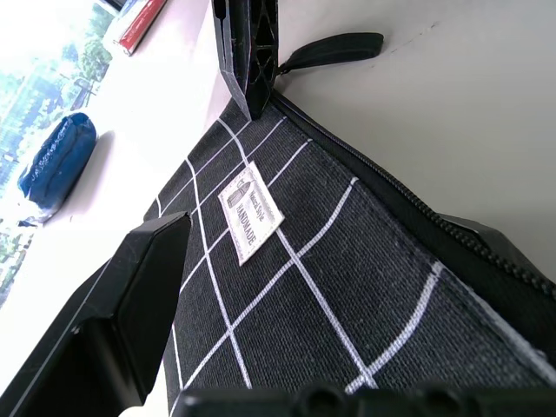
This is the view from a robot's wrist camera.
point (132, 402) depth (from camera): 6.7 cm
point (253, 55) depth (from camera): 16.1 cm
point (340, 158) depth (from camera): 12.2 cm
point (236, 301) depth (from camera): 12.6 cm
point (53, 165) depth (from camera): 43.9 cm
point (414, 76) depth (from camera): 13.0 cm
viewer distance to point (314, 195): 12.1 cm
real distance point (53, 165) to point (314, 195): 44.2 cm
